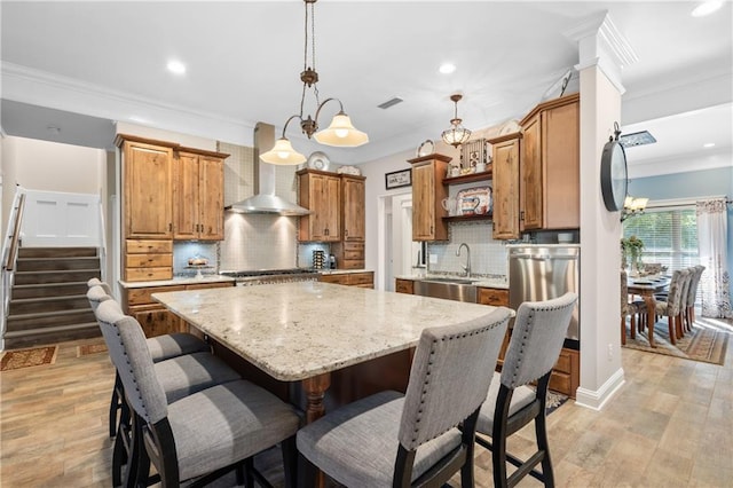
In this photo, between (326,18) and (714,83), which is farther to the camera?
(714,83)

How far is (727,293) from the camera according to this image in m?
5.91

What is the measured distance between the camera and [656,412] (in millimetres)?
2607

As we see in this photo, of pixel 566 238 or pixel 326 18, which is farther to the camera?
pixel 566 238

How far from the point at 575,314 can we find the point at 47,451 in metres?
3.67

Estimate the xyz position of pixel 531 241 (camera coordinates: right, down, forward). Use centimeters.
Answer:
(173, -3, 373)

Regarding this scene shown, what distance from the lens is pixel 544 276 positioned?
9.95 feet

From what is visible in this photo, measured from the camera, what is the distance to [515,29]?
2760 mm

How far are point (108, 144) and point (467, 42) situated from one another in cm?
466

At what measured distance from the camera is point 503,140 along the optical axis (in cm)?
371

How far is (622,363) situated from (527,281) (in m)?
1.60

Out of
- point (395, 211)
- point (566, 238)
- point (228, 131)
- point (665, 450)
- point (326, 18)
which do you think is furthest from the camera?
point (395, 211)

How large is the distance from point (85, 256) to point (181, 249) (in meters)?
3.32

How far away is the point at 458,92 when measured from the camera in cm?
387

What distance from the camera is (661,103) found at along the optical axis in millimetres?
3492

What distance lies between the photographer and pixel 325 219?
220 inches

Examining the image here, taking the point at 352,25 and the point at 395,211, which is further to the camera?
the point at 395,211

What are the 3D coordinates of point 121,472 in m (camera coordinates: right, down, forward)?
(-1.32, 1.23, 1.93)

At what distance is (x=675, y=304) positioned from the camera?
4.43 meters

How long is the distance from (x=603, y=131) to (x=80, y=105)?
16.2 feet

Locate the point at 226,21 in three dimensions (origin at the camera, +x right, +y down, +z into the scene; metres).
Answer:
(-1.05, -1.67, 2.68)

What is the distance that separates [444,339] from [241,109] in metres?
4.37

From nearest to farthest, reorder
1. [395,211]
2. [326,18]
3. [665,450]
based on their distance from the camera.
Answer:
[665,450] → [326,18] → [395,211]
